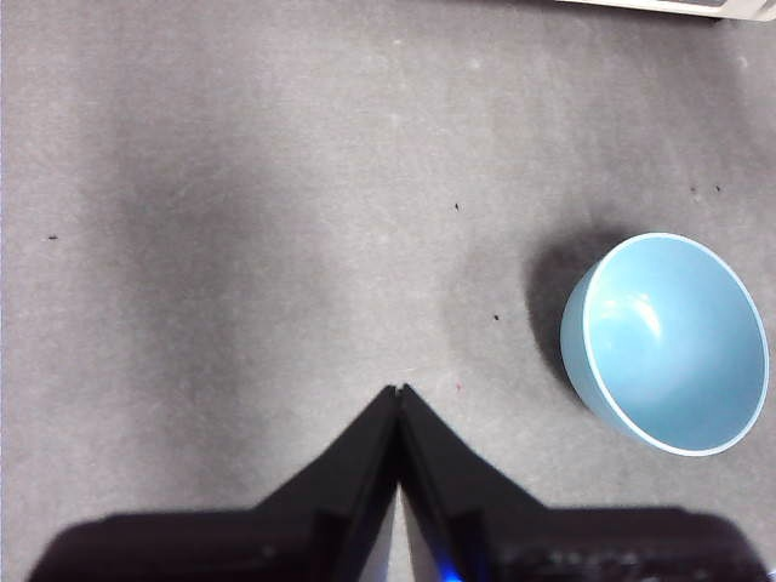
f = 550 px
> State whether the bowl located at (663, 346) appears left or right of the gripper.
Looks like right.
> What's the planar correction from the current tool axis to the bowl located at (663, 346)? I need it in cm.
The gripper should go 16.6 centimetres to the right and 8.3 centimetres down.
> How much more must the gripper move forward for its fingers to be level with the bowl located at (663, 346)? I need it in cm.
Roughly 20.9 centimetres ahead of the tips.
